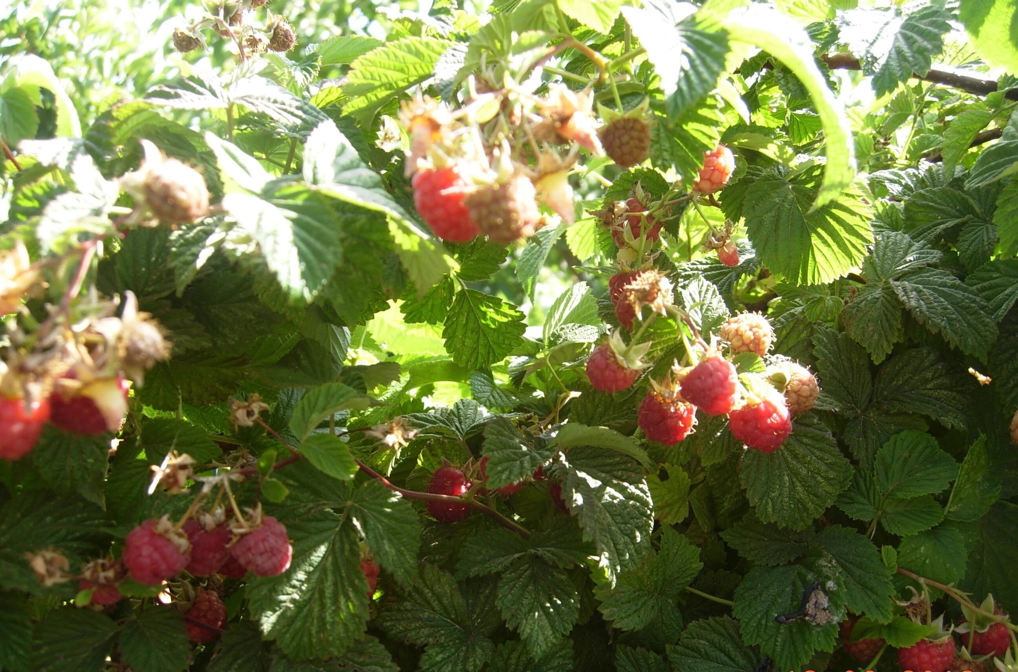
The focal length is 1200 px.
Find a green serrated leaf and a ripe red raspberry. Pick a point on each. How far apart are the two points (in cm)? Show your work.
Green serrated leaf: at (610, 505), depth ≈ 40.2 cm
Ripe red raspberry: at (90, 407), depth ≈ 30.0 cm
Gap in the image plane ≈ 14.4 cm
Depth gap = 40.2 − 30.0 = 10.2 cm
Total distance = √(gap in the image plane² + depth gap²) = √(14.4² + 10.2²) = 17.6 cm
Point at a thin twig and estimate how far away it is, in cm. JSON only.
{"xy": [448, 501], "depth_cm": 41.9}
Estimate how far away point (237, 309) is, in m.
0.38
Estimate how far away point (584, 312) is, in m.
0.54
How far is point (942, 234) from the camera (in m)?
0.50
